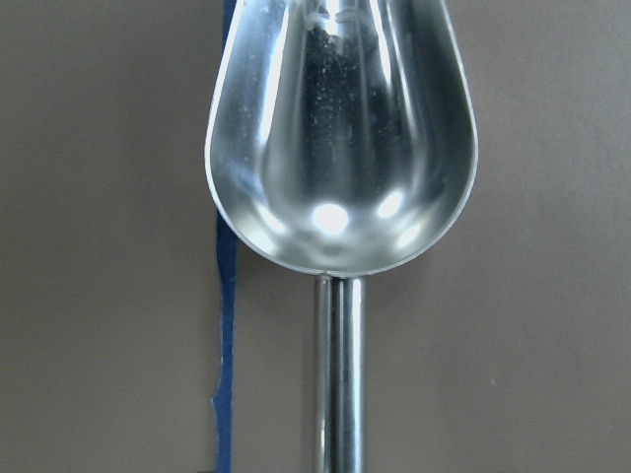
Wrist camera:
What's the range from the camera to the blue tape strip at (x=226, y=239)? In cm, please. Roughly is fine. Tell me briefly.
Looks like 21 centimeters.
